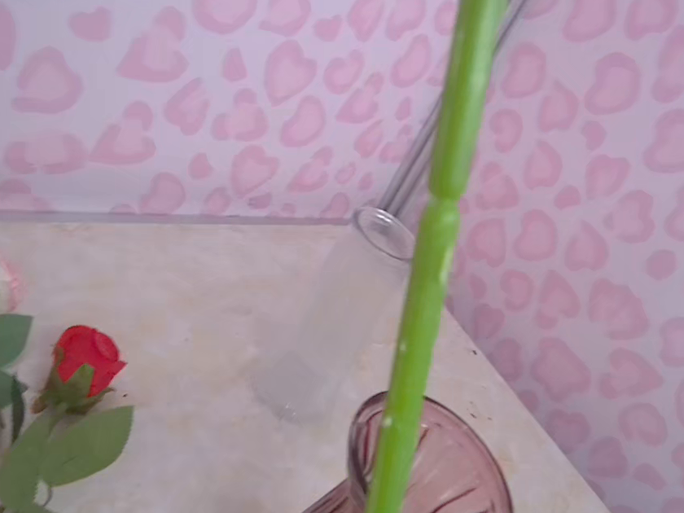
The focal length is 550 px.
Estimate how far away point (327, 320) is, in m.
0.485
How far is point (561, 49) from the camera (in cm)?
74.8
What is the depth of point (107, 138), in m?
0.584
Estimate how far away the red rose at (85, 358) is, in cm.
42.7
